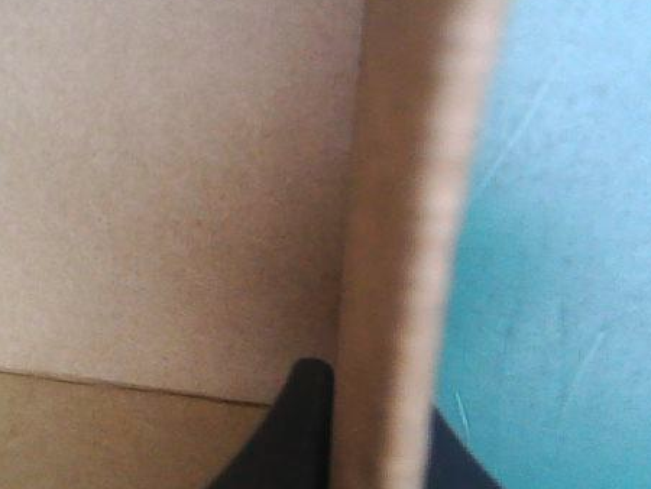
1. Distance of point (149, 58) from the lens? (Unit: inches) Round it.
About 6 inches.
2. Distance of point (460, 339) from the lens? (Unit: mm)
About 164 millimetres.
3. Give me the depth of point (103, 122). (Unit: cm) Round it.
Somewhere near 16 centimetres.
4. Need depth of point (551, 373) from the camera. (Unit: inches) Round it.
Point (551, 373) sits about 6 inches away.
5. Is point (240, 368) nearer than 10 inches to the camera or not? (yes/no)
yes
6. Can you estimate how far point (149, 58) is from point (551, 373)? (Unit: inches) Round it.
approx 4 inches
